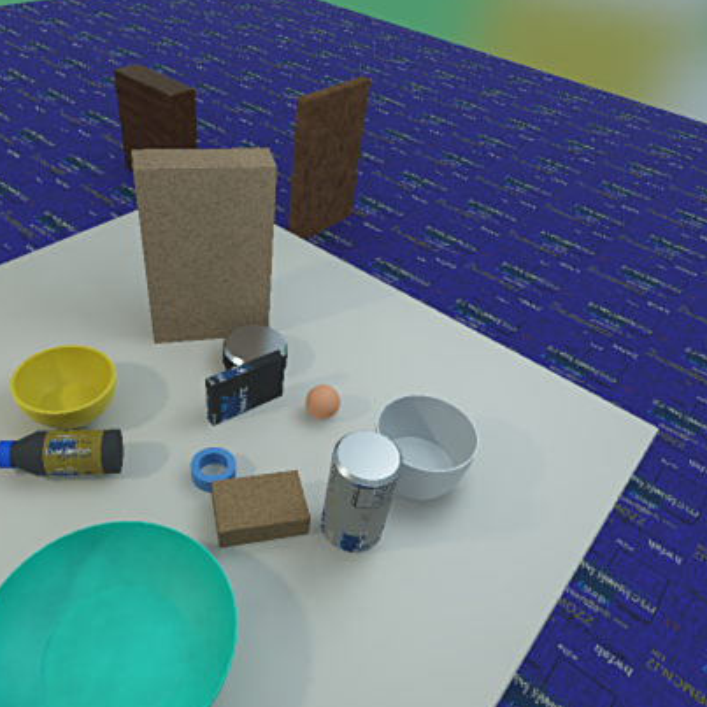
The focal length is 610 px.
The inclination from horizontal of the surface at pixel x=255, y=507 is 0 degrees.
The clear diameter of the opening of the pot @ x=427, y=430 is 10.9 centimetres.
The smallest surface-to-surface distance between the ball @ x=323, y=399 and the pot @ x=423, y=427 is 6.0 centimetres.
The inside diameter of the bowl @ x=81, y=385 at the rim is 10.6 centimetres.
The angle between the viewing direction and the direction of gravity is 50 degrees.
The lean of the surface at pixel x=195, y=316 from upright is 0 degrees.
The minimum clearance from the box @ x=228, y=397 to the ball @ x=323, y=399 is 3.5 centimetres.
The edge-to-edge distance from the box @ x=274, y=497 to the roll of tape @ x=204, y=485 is 0.6 centimetres.
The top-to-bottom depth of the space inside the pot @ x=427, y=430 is 6.2 centimetres.
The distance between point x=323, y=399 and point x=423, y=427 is 12.6 centimetres.
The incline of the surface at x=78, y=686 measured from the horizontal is 0 degrees.
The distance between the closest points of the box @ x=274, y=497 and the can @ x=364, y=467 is 1.4 centimetres.
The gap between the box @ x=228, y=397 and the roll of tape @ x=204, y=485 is 4.7 centimetres.
